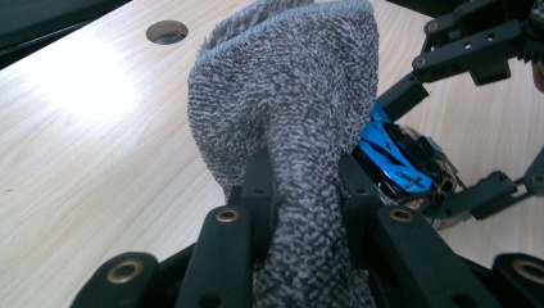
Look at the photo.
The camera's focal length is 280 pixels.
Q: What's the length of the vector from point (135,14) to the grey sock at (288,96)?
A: about 35.0 cm
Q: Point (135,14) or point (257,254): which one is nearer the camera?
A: point (257,254)
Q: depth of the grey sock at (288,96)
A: about 9.1 cm
